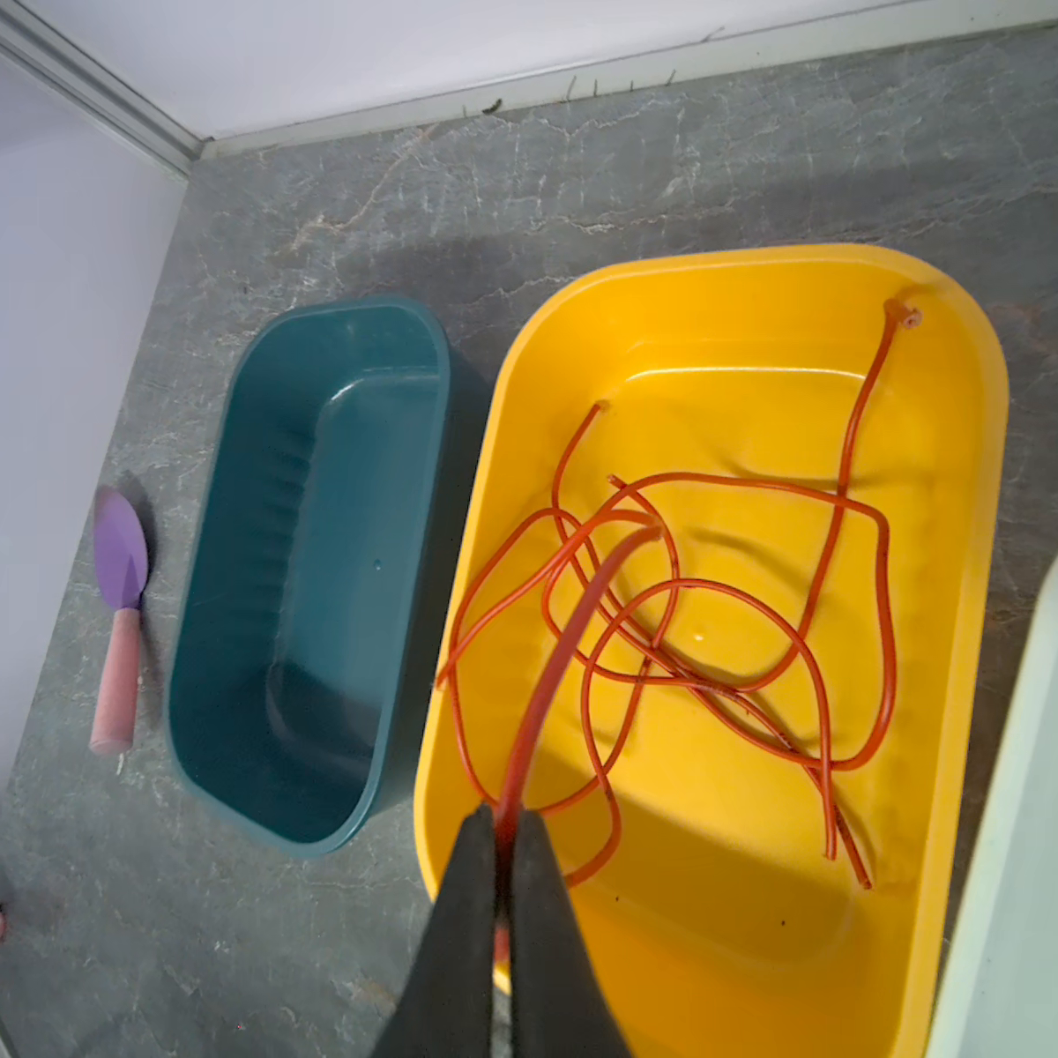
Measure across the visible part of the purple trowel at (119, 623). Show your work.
Actual size ≈ 19.6 cm
Edges: (117, 753), (122, 495)
Size in pixels = sqrt((122 - 117)^2 + (753 - 495)^2) = 258 px
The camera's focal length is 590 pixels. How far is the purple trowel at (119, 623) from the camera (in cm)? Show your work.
Distance from the camera = focal length * actual size / size in pixels = 590 * 19.6 / 258 = 44.8 cm
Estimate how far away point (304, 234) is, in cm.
44.8
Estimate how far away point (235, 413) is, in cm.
34.7
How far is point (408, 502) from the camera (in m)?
0.342
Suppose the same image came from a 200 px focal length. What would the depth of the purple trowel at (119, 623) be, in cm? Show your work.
Distance from the camera = focal length * actual size / size in pixels = 200 * 19.6 / 258 = 15.2 cm
